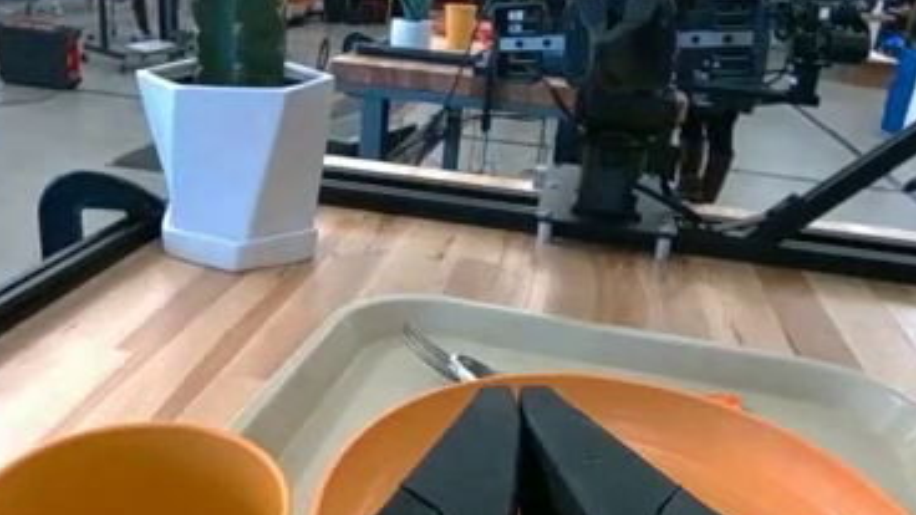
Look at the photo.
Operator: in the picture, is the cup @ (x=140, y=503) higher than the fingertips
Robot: no
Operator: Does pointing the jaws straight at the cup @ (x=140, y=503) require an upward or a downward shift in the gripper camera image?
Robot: down
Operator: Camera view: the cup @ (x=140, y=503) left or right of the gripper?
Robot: left
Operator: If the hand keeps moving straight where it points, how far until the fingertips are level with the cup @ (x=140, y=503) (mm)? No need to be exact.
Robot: 92
